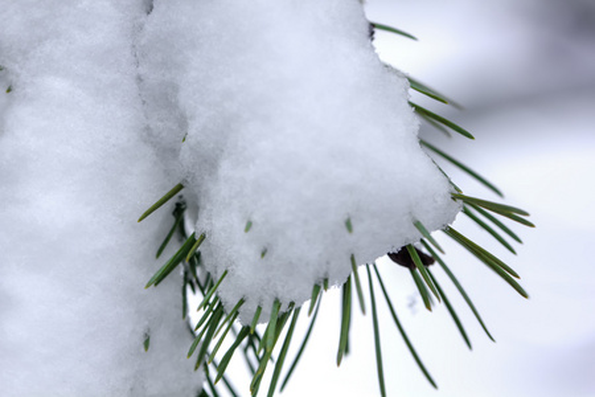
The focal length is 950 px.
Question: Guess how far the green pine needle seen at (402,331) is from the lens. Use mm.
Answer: 246

